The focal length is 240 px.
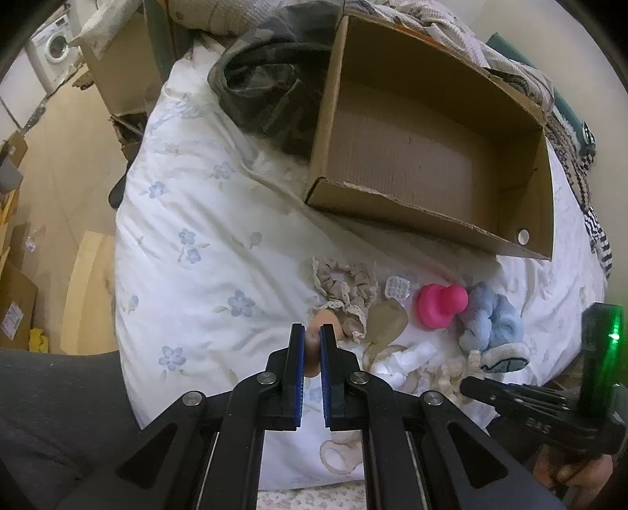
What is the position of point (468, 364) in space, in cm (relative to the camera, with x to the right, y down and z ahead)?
(16.2, 10.0, 19.5)

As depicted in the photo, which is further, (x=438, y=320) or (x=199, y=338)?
(x=438, y=320)

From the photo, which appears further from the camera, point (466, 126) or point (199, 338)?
point (466, 126)

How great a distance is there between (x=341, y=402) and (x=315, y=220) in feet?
0.556

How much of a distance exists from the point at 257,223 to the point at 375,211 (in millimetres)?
99

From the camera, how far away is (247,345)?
17.9 cm

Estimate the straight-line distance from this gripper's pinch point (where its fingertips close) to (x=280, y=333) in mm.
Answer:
64

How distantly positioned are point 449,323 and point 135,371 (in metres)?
0.290

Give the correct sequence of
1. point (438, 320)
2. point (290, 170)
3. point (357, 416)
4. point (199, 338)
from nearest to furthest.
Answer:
point (357, 416), point (199, 338), point (438, 320), point (290, 170)

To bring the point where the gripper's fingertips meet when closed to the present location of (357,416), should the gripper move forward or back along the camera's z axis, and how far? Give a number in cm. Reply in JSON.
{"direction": "back", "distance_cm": 6.6}

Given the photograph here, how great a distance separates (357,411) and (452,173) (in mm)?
294

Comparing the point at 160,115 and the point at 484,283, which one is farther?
the point at 160,115

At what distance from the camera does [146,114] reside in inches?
22.87

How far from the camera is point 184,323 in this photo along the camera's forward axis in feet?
0.564

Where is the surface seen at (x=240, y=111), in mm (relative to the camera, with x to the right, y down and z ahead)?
(-73, -159, 203)

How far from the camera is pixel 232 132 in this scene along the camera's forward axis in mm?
223

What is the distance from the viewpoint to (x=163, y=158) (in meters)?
0.208

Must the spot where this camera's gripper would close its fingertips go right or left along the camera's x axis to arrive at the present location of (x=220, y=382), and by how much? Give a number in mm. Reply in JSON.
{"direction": "left", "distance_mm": 71}

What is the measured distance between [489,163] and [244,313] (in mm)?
373

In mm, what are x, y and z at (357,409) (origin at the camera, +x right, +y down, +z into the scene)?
(15, 46, 67)

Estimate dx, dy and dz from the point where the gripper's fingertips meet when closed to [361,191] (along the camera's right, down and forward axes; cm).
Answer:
(3.1, -8.0, 0.9)

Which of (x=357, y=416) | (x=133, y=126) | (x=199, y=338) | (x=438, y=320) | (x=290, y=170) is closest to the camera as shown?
(x=357, y=416)

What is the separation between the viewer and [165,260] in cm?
18.1

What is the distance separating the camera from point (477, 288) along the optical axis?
0.204 m

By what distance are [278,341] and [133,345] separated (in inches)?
4.99

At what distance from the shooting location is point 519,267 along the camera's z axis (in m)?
0.269

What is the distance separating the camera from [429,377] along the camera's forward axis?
19.8 centimetres
